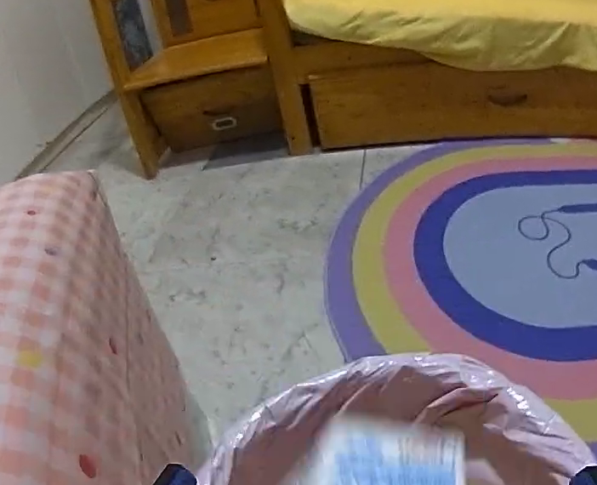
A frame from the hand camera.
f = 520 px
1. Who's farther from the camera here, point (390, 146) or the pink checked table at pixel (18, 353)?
point (390, 146)
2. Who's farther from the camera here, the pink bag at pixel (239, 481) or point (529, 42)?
point (529, 42)
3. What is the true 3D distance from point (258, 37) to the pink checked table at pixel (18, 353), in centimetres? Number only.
130
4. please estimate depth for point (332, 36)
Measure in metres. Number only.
1.14
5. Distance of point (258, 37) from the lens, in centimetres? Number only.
141
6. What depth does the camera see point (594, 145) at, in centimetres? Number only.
114
